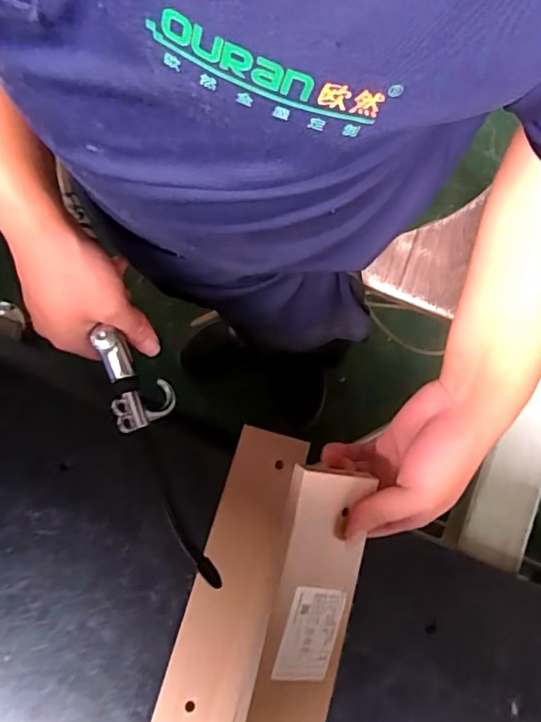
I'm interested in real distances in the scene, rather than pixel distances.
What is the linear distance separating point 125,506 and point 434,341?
0.775 meters

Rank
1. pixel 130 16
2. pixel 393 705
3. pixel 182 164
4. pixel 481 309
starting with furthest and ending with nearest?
pixel 393 705 > pixel 481 309 > pixel 182 164 > pixel 130 16

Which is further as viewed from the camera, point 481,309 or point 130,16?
point 481,309

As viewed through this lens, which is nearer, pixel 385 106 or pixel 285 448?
pixel 385 106

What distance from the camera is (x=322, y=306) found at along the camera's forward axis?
0.502 m

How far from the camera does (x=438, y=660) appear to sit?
44.9 cm

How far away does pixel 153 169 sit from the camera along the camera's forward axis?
27.5cm

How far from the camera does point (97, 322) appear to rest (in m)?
0.414

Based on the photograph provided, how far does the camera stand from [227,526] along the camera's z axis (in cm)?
46.4

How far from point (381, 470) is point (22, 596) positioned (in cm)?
30.4

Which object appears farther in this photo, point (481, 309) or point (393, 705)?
point (393, 705)

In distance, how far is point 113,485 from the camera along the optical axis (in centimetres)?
50.4

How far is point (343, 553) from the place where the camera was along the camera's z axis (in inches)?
15.17

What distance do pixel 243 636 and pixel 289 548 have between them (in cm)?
12.6

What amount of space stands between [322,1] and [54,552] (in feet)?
1.521

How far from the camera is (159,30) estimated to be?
17.7cm

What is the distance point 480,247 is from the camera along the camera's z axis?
1.167ft

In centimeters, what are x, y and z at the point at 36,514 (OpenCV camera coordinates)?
(-18.7, 12.1, 49.2)

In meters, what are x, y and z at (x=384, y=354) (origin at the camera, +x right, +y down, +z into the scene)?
(0.269, -0.022, 1.227)

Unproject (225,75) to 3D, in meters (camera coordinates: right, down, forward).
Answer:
(-0.015, -0.100, 0.182)

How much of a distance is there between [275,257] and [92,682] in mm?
357

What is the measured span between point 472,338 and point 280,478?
0.659 feet

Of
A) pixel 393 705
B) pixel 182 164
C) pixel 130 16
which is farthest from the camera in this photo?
pixel 393 705
